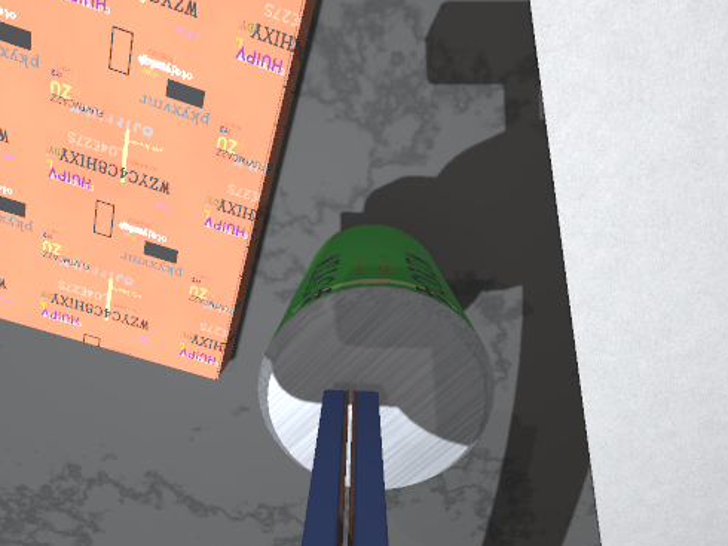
How do the surface at (297, 324) and the book @ (125, 134) compare, which is closer to the camera?
Answer:
surface at (297, 324)
How far off is the surface at (17, 54) from whoever took this picture? (in mm) Number only.
Answer:
173
Which object has the greater depth, the surface at (88, 255) or the can @ (381, 350)?
Answer:
surface at (88, 255)
Is the surface at (170, 450) nearer the camera than the surface at (43, 144), or is it the reverse?
Answer:
surface at (43, 144)
